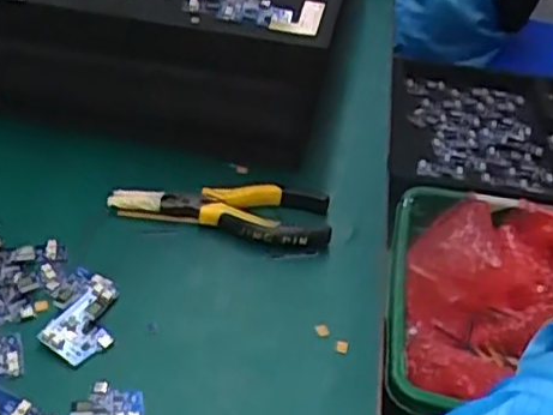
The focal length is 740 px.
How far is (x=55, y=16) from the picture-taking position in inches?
21.78

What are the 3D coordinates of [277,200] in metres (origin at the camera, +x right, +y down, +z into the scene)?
(0.001, -0.005, 0.569)

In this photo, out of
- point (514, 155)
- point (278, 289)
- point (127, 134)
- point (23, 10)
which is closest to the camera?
point (278, 289)

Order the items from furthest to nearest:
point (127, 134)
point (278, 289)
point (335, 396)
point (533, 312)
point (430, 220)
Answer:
point (430, 220) → point (533, 312) → point (127, 134) → point (278, 289) → point (335, 396)

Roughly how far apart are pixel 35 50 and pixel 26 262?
0.607 ft

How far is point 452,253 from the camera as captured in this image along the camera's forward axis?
0.774m

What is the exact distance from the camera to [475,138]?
3.273ft

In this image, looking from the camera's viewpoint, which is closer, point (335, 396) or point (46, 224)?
point (335, 396)

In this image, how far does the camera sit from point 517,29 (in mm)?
1447

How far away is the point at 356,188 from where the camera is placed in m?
0.599

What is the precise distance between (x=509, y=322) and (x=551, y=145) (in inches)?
12.66

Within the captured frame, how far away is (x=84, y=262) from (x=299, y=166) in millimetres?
198

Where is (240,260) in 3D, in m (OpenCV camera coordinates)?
(-0.026, 0.038, 0.524)

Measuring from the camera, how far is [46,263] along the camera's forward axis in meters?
0.494

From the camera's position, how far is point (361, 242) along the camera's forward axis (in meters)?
0.542

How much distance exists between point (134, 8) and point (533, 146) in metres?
0.585

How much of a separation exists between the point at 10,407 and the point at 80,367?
4.7cm

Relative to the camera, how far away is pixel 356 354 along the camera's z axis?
470mm

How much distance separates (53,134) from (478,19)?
2.804 feet

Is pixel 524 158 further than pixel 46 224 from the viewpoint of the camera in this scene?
Yes

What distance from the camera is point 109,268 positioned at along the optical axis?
0.497m

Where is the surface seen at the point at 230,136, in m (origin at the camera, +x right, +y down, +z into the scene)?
(-0.037, -0.057, 0.590)

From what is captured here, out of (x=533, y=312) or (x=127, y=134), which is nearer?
(x=127, y=134)
